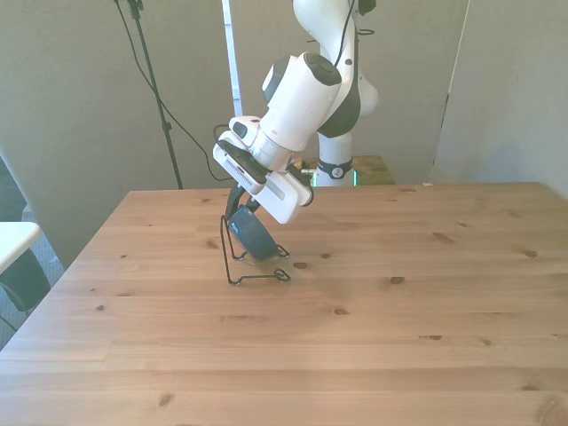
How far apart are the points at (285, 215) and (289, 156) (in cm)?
10.3
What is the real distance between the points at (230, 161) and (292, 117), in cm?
16.9
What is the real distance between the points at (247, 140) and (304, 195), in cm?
13.4
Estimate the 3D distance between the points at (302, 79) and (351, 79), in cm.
18.9
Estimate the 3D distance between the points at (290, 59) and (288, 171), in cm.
18.7
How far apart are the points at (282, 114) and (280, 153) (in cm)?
6.4
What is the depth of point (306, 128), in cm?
53.7
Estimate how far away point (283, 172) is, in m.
0.60
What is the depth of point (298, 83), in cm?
50.1
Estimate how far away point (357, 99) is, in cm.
61.7
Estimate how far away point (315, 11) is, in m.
0.67
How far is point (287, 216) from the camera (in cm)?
60.6
